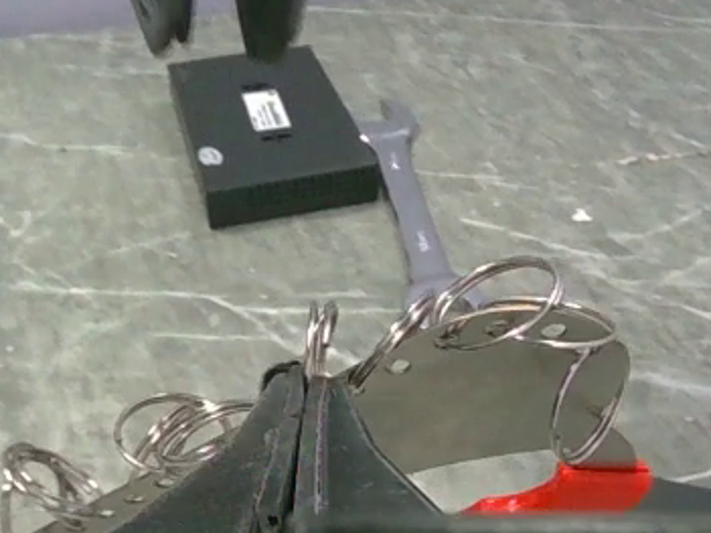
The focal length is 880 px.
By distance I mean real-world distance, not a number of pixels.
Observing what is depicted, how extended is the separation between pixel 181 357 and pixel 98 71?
1.004 feet

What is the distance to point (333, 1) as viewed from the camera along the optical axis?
0.744 metres

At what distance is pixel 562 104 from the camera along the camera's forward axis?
0.607m

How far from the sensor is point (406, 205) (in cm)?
50.3

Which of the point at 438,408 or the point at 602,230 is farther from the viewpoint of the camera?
the point at 602,230

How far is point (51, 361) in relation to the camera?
415 mm

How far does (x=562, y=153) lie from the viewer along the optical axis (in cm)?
55.8

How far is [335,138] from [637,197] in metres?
0.182

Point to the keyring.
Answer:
[487, 384]

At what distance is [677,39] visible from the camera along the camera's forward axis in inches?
26.88

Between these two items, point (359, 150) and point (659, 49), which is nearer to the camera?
point (359, 150)

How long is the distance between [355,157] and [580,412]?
36.1 cm

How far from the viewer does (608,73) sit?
25.15 inches

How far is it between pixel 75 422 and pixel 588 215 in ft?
0.986

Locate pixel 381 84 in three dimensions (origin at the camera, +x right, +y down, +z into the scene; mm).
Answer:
(18, -128, 625)

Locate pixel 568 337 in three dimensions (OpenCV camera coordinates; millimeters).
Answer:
(37, 12, 151)

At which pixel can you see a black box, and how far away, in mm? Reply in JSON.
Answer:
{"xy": [274, 130], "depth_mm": 528}

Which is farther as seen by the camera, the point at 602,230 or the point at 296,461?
the point at 602,230

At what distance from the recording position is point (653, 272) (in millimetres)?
468
